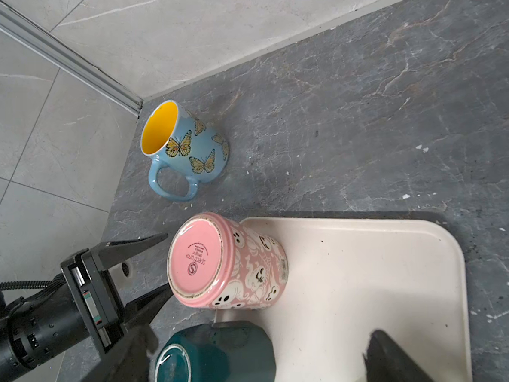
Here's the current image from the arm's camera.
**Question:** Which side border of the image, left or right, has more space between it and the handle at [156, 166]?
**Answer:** Right.

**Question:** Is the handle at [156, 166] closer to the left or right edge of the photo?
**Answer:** Left.

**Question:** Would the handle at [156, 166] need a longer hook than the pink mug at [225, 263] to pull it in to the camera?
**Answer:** Yes.

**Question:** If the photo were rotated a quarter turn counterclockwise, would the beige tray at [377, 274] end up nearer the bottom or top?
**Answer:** Top.

